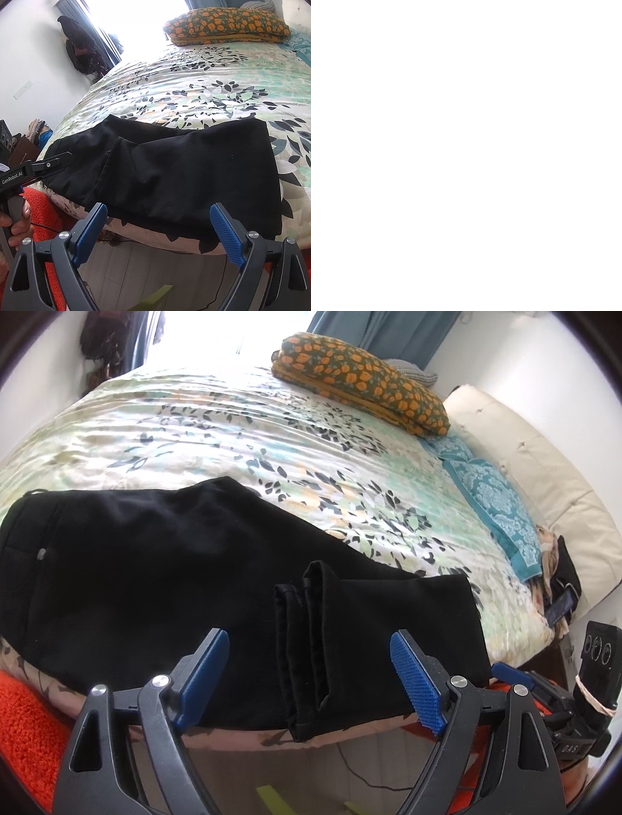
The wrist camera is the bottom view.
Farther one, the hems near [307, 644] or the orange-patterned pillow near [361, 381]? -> The orange-patterned pillow
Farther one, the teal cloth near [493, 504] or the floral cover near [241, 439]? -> The teal cloth
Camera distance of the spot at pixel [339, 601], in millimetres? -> 203 millimetres
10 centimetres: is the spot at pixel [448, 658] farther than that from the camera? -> Yes
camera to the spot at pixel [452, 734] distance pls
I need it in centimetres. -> 4.7 centimetres
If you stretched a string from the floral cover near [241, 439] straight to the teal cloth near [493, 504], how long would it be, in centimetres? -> 94.2 centimetres
